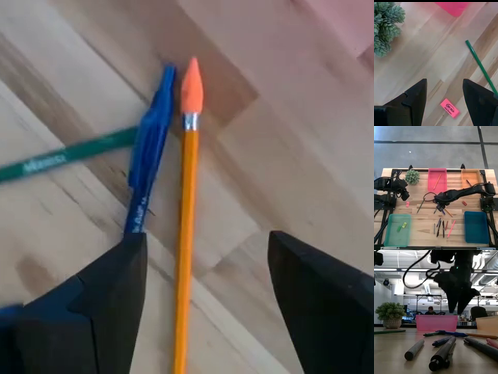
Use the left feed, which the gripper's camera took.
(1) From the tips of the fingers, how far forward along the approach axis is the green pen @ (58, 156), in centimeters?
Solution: 6.9 cm
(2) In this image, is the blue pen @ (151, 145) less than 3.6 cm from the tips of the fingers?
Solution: No
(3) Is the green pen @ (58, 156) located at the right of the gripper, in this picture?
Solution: No
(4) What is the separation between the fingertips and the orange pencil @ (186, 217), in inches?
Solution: 2.5 in
